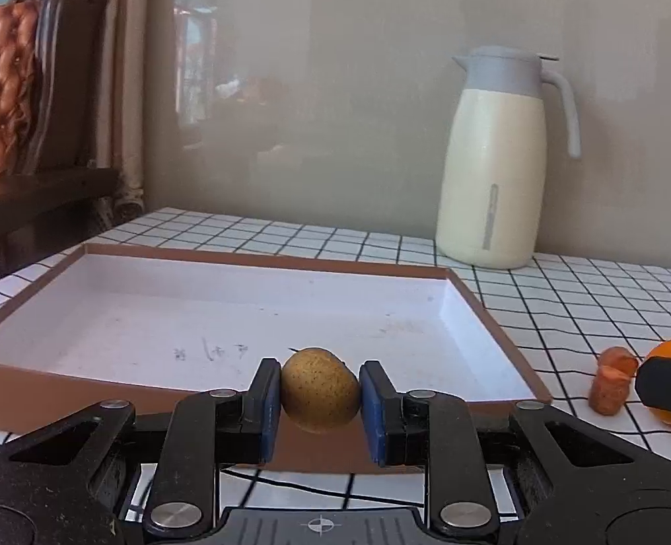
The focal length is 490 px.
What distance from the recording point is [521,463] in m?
0.084

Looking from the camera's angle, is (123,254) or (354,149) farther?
(354,149)

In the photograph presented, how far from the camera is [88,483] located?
65 millimetres

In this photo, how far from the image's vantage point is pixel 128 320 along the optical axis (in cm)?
37.4

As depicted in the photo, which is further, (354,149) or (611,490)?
(354,149)

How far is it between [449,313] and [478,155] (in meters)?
0.238

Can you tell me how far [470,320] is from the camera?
36.7 cm

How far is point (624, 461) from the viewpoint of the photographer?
0.237 ft

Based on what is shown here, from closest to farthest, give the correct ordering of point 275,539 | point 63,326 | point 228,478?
point 275,539 → point 228,478 → point 63,326

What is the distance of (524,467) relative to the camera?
8.2 cm

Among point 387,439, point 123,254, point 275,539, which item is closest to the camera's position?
point 275,539

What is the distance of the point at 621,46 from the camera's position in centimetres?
59.4

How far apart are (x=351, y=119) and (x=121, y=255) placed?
1.385ft

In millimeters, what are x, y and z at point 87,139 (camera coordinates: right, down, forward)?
(-402, -213, 709)

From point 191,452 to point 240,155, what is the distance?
28.29 inches

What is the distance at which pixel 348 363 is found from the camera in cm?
34.9

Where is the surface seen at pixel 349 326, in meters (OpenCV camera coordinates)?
(0.012, 0.044, 0.407)

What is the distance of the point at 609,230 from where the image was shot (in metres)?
0.676

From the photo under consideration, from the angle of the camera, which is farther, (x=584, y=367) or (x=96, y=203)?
(x=96, y=203)

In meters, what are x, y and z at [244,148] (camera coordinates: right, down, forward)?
(-0.142, -0.194, 0.747)

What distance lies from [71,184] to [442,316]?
0.517m

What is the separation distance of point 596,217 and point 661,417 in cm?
46.2

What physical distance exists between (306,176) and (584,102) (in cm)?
44.0
